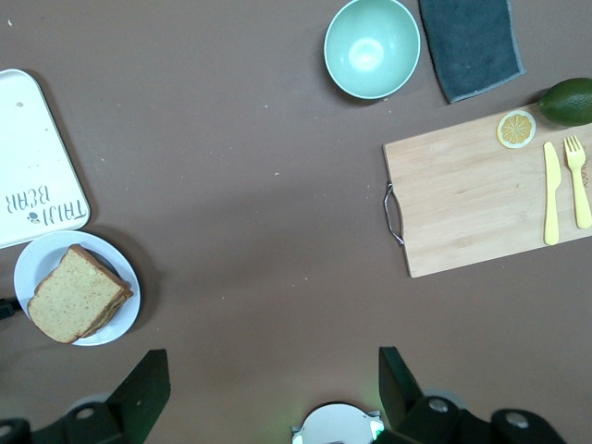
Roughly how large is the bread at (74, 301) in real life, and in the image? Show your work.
True span ~ 14.7 cm
Opposite edges: (47, 335), (104, 266)
Apparent span = sqrt((104 - 47)**2 + (335 - 266)**2) = 89 px
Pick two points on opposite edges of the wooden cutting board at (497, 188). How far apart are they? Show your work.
True span ~ 23.8 cm
Opposite edges: (481, 118), (513, 254)
Apparent span = sqrt((513 - 481)**2 + (254 - 118)**2) = 140 px
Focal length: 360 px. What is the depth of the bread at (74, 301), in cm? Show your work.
Depth = focal length * true span / apparent span = 360 * 14.7 / 89 = 59.5 cm
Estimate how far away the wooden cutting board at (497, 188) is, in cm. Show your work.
Depth = focal length * true span / apparent span = 360 * 23.8 / 140 = 61.2 cm
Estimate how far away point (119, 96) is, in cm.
57.4
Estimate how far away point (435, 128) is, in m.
0.571
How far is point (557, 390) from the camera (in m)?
0.687
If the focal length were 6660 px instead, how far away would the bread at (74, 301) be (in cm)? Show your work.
Depth = focal length * true span / apparent span = 6660 * 14.7 / 89 = 1100.0 cm
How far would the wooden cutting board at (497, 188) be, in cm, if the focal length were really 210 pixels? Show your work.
Depth = focal length * true span / apparent span = 210 * 23.8 / 140 = 35.7 cm
